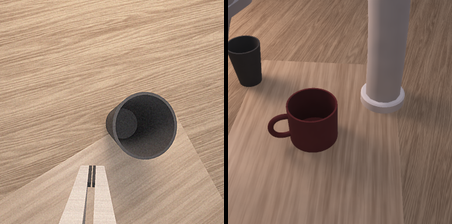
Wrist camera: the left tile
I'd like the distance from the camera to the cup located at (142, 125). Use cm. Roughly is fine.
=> 30
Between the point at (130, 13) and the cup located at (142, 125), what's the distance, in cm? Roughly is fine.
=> 17
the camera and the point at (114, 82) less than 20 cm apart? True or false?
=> False.
